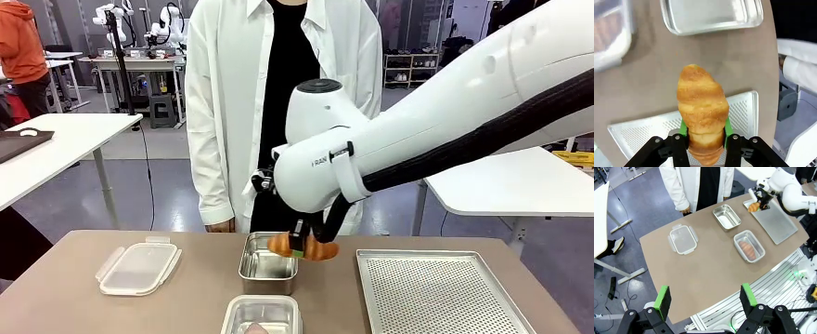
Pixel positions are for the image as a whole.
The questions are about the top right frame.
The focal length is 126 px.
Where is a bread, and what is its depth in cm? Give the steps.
Location: (702, 100)
Edge pixels: (682, 118), (728, 111)
Size in pixels = sqrt((728 - 682)^2 + (118 - 111)^2) = 47 px
Real size: about 4.5 cm
Depth = focal length * real size / size in pixels = 126 * 4.5 / 47 = 12.1 cm
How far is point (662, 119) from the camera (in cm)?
28.2
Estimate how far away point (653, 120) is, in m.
0.278
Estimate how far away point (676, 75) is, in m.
0.261
